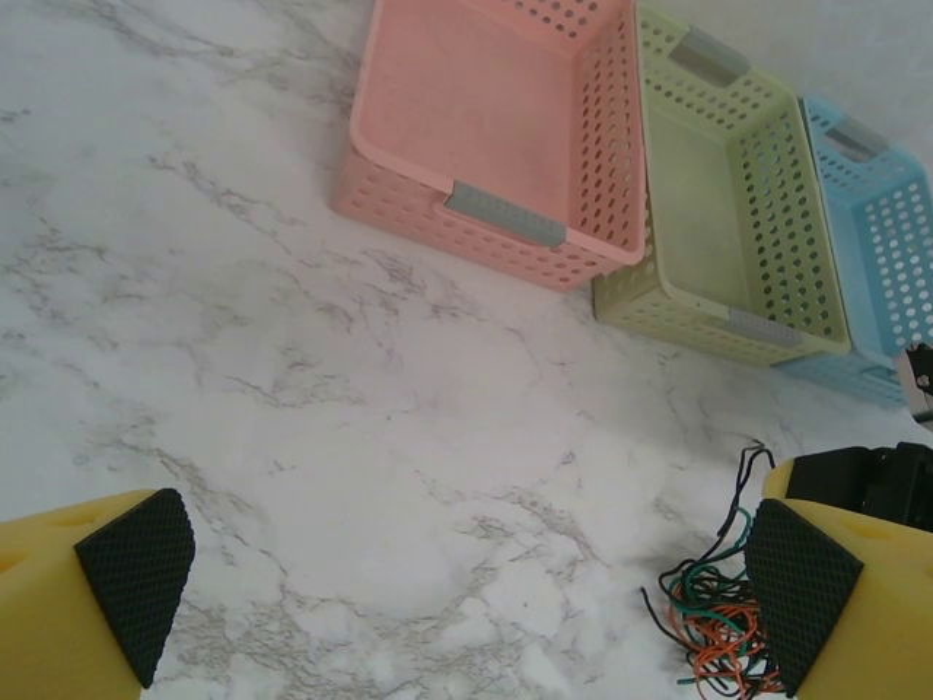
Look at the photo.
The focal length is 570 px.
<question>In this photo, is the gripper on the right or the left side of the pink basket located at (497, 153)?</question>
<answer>left</answer>
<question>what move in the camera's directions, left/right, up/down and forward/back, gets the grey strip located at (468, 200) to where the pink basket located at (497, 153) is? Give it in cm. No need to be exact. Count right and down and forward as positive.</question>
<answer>[+3, -7, +13]</answer>
